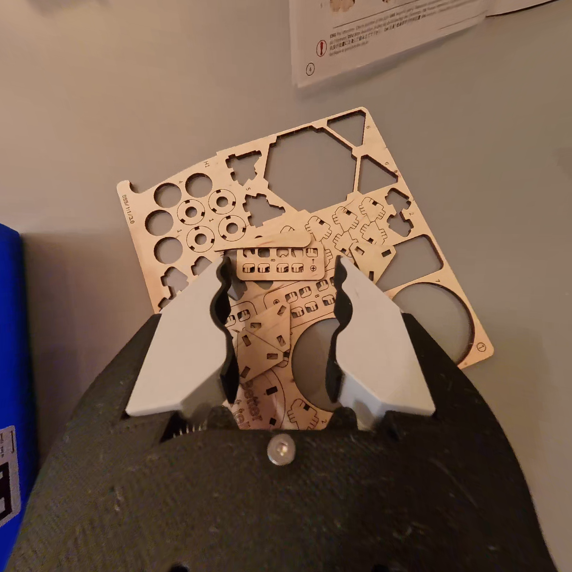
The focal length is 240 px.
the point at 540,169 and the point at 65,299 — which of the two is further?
the point at 540,169

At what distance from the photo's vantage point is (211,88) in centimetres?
17.6

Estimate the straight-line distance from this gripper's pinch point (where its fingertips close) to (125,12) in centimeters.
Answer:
23.5

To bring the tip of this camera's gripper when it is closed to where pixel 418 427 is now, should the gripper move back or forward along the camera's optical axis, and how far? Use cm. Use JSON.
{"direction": "back", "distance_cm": 9.5}

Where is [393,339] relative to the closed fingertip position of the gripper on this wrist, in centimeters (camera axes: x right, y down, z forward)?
(3.7, 3.3, -7.1)

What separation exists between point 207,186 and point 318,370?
5.46 inches

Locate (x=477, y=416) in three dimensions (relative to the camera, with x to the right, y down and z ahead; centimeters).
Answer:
(4.8, 3.3, 6.0)

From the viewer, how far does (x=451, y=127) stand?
17.5cm

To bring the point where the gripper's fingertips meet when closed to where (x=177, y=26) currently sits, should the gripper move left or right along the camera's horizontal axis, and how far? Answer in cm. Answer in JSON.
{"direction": "left", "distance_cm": 8.3}

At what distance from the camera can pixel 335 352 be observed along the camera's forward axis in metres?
0.077

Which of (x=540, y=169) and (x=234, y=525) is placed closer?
(x=234, y=525)

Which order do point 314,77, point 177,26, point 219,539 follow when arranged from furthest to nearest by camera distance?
point 177,26, point 314,77, point 219,539

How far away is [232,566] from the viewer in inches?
1.45

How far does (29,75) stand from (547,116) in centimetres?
38.0

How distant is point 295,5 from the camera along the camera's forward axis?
0.130m

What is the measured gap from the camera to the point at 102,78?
6.88 inches

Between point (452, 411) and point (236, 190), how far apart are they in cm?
15.6

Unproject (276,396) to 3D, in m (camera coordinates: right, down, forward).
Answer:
(-0.006, 0.063, 0.138)

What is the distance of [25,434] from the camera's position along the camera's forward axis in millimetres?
126

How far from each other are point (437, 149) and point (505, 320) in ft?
0.410

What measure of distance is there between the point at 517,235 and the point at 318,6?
0.186m

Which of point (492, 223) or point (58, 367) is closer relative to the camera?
point (58, 367)

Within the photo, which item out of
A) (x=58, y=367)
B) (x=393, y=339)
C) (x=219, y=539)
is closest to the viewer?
(x=219, y=539)

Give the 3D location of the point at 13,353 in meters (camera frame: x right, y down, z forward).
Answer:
(-0.146, 0.036, 0.129)

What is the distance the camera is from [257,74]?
0.179m

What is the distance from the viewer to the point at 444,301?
0.499ft

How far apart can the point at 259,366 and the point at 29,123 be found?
230 millimetres
